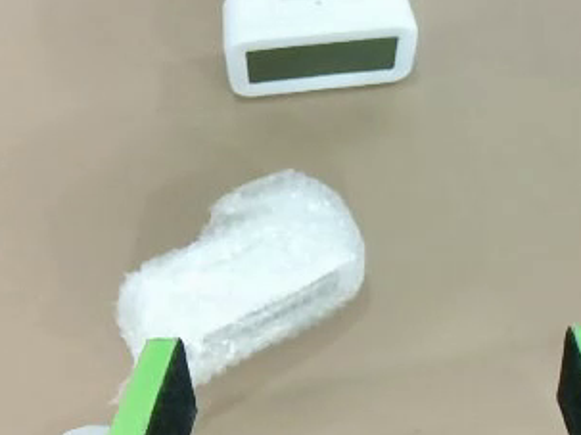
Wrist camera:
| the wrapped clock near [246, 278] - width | 3.1 in |
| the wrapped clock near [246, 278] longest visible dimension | 5.9 in |
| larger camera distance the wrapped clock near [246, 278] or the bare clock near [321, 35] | the bare clock |
